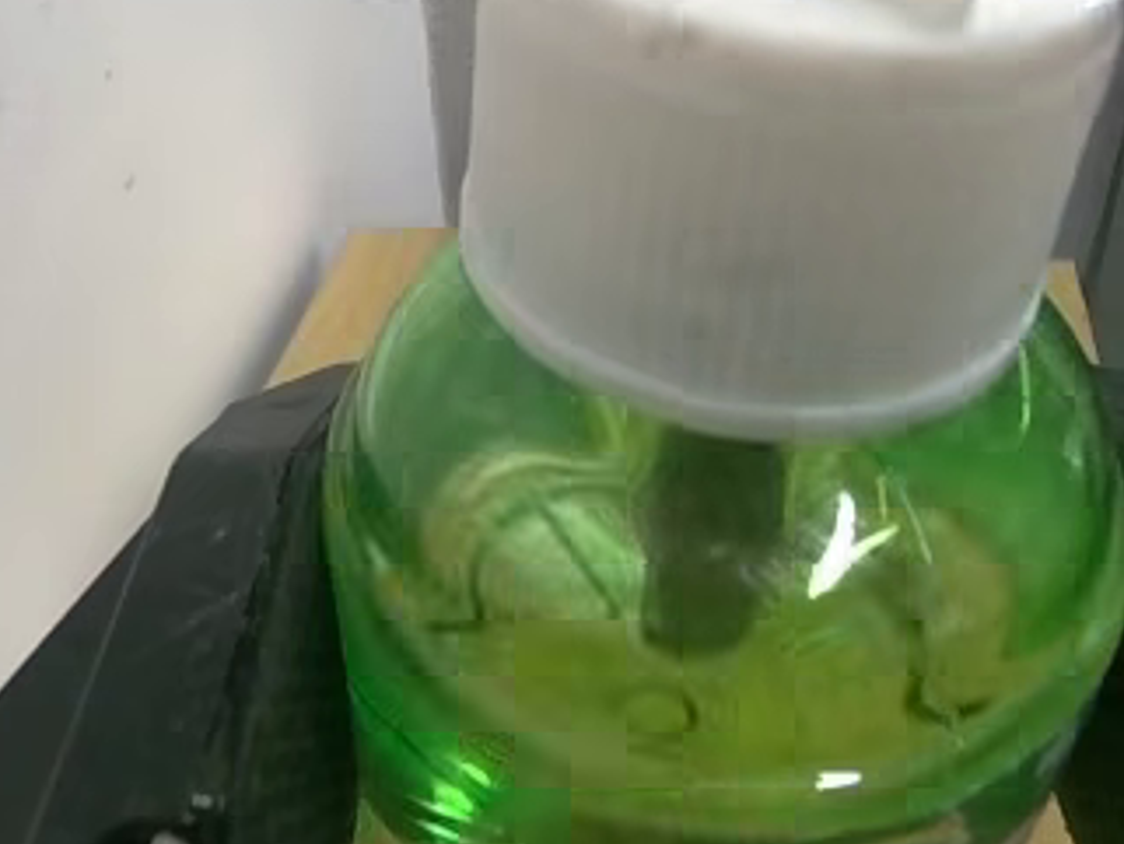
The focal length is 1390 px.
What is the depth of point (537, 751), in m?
0.07
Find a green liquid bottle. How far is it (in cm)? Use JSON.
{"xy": [716, 712], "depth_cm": 6.4}
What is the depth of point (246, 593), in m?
0.07
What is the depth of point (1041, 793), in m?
0.07
